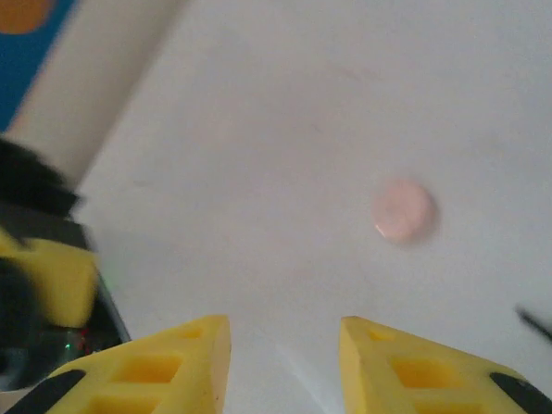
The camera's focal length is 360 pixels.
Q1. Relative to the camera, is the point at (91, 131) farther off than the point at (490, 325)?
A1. yes

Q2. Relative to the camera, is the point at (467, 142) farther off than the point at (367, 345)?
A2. yes

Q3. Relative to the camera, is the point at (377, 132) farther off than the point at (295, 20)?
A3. no

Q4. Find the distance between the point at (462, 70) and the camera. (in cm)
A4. 30.3 cm

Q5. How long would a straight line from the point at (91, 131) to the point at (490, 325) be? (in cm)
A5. 73.8 cm

